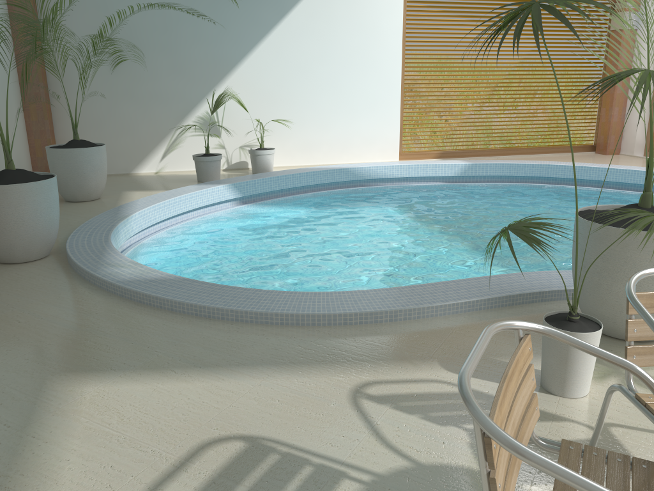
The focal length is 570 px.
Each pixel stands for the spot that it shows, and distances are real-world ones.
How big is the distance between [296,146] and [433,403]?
7214 mm

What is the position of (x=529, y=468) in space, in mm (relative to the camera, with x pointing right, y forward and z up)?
(739, 2070, -814)

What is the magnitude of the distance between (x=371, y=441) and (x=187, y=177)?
6812mm

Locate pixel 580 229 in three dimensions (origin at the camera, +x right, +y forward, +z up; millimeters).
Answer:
(1371, 3065, 85)

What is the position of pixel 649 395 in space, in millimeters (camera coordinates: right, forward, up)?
(1057, 1858, -491)

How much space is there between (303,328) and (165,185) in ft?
17.0

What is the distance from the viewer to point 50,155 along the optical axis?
6.49 m

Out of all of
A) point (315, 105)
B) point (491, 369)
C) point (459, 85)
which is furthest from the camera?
point (459, 85)

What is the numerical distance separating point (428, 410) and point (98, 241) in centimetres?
338

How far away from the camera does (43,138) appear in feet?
26.1

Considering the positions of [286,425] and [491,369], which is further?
[491,369]

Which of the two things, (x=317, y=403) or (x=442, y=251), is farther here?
(x=442, y=251)

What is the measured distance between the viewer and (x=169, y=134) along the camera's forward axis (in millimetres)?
8676

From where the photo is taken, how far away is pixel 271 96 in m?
8.93

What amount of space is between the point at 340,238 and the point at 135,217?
2.13 meters

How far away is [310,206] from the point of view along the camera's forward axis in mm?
7596

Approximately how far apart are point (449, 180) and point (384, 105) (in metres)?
1.65

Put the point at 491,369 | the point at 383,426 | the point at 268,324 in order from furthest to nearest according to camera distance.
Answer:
the point at 268,324 → the point at 491,369 → the point at 383,426

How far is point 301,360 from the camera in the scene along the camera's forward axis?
2.88 metres

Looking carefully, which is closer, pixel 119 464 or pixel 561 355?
pixel 119 464

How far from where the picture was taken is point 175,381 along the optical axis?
8.80ft

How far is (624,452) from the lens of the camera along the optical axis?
7.07 ft

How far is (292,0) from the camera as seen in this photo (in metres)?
8.63
